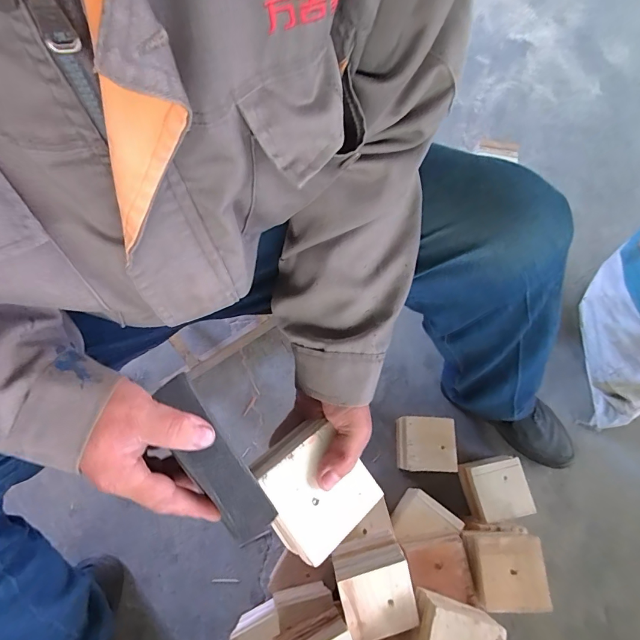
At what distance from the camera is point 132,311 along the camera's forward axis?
11.19 inches

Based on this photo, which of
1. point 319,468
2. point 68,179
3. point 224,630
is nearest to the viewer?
point 68,179

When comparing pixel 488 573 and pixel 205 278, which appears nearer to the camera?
pixel 205 278

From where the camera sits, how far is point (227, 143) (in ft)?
0.687

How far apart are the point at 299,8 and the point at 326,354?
0.857ft

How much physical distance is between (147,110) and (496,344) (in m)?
0.514

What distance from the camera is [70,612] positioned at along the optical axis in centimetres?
52.5

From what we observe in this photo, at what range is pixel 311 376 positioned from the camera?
38.7 centimetres

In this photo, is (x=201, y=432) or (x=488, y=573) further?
(x=488, y=573)

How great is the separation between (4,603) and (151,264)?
44.1cm

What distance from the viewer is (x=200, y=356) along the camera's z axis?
30.29 inches

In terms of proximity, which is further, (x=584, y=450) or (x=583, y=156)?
(x=583, y=156)

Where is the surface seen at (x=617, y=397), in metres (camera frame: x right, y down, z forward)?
(0.631, 0.164, 0.827)

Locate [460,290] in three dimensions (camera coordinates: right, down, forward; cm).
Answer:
(15.2, -3.2, 42.4)

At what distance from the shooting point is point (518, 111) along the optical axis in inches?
45.73

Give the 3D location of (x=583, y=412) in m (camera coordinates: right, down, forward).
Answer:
(0.565, 0.198, 0.836)

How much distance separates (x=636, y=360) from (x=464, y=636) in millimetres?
594

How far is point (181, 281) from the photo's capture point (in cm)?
27.5

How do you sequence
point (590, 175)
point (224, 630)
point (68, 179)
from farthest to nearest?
point (590, 175), point (224, 630), point (68, 179)

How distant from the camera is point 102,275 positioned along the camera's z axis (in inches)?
10.05

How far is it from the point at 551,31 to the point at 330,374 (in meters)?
1.496

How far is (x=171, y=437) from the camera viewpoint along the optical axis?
29.3 cm

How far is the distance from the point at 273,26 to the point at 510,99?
1.257m
